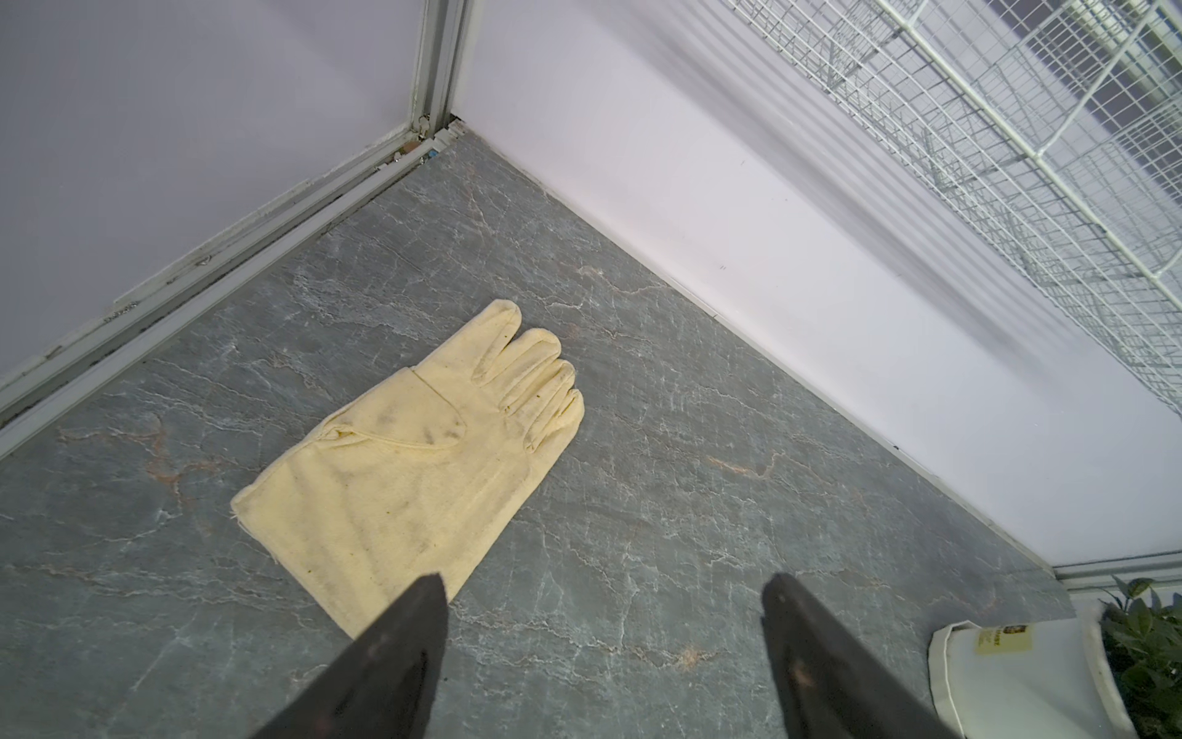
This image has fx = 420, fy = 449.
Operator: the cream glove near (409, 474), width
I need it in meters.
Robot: ~0.13 meters
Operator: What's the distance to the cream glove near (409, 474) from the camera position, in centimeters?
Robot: ~29 centimeters
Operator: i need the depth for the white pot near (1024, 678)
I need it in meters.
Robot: ~0.38 meters
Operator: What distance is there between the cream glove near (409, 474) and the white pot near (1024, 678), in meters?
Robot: ~0.56 meters
